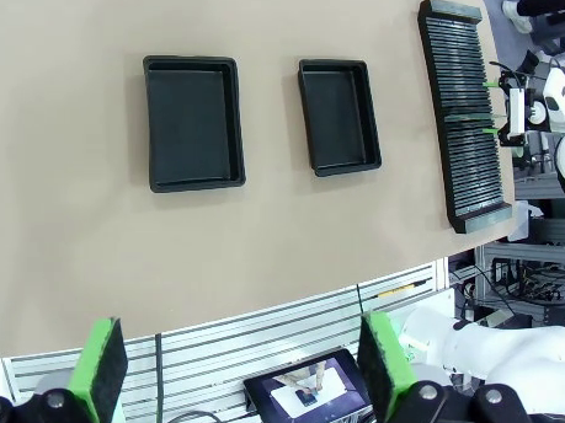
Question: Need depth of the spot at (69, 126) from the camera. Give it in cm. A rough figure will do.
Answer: 54

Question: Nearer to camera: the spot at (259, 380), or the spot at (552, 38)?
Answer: spot at (259, 380)

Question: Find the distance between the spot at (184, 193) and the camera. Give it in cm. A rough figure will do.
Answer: 63

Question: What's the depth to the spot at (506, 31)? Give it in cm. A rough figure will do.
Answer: 243

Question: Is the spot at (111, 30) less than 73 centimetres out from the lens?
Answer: Yes

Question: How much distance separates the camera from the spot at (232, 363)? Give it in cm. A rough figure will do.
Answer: 82

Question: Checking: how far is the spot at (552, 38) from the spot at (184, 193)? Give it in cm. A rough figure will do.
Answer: 297

